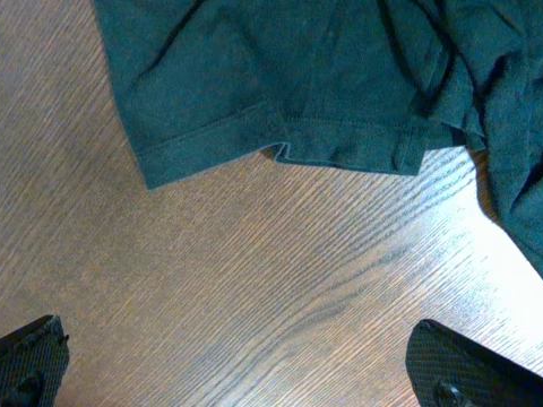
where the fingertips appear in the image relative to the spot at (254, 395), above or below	above
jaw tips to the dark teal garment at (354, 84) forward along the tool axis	5.3 inches
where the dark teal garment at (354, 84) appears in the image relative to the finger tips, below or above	above
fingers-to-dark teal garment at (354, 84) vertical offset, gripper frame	1.9 inches up
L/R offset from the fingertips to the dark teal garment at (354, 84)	2.5 inches right
